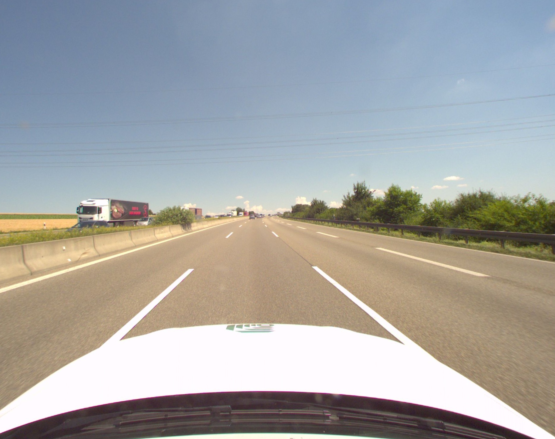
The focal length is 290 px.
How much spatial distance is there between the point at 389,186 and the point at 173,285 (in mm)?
28088

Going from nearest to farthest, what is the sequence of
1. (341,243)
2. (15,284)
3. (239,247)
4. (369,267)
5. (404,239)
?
(15,284), (369,267), (239,247), (341,243), (404,239)

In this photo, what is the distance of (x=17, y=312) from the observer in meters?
4.34

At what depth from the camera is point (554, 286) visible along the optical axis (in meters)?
6.68

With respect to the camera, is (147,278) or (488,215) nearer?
(147,278)

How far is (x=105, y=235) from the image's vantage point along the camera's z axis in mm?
11539

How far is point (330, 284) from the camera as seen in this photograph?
6554 mm

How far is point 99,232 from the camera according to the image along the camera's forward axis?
11684 mm

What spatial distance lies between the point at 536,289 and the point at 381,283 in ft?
9.19

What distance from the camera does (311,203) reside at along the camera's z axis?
74.0 meters

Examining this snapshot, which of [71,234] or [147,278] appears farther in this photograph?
[71,234]

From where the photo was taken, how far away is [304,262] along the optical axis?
958cm

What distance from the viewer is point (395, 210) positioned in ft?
96.5

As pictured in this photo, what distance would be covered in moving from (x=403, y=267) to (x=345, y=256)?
7.55 ft

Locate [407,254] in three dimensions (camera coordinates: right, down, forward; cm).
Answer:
(471, 125, 1150)

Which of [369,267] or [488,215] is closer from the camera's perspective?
[369,267]

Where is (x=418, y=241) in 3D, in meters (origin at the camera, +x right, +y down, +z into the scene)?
(7.35, 1.13, 16.60)

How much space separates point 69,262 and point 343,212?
3878cm

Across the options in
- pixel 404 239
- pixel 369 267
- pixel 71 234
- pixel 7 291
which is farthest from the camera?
pixel 404 239

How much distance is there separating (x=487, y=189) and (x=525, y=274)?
52.6ft

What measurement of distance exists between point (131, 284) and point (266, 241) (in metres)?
11.2

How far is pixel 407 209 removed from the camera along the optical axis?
95.6 feet

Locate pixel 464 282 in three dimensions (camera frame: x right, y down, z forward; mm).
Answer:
(3971, 1343, 6887)
